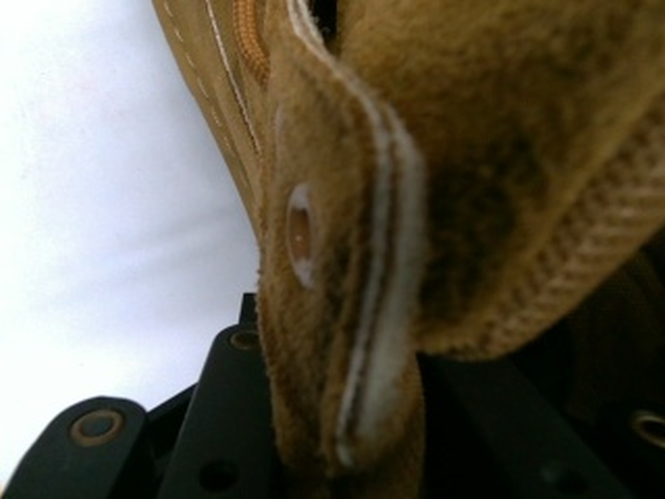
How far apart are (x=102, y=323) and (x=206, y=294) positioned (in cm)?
4.4

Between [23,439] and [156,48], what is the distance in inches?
6.59

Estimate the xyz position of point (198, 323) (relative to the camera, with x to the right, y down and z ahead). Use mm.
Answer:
(-55, 30, 179)

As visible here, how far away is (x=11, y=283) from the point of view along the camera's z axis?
167 mm

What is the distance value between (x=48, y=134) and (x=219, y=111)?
0.07 m

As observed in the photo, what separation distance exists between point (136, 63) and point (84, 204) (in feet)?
0.19

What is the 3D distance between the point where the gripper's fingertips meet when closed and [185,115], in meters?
0.10

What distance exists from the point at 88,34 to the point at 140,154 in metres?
0.05

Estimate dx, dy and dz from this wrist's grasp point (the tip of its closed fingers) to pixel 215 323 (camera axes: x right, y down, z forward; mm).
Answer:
(-47, 22, 66)

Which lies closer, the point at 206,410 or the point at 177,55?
the point at 206,410

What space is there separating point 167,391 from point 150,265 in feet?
0.17

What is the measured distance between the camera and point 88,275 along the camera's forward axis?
6.75 inches

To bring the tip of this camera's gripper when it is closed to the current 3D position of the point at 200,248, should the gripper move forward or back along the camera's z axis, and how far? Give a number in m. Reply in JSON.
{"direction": "forward", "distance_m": 0.063}

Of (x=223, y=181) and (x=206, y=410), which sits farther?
(x=223, y=181)

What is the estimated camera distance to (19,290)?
0.552ft

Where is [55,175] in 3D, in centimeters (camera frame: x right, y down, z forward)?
(-10.8, -2.9, 16.6)

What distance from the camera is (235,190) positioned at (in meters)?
0.18

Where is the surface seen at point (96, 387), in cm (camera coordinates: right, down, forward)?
(-9.7, 5.7, 17.6)

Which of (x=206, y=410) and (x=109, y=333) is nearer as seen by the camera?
(x=206, y=410)

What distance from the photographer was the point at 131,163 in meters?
0.17

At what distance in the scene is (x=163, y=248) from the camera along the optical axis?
175 millimetres

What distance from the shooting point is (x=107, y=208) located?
0.559ft

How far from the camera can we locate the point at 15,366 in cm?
17.1

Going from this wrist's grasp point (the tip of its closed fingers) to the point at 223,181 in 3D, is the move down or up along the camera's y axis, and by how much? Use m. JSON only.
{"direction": "up", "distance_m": 0.034}

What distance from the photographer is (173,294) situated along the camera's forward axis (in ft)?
0.58
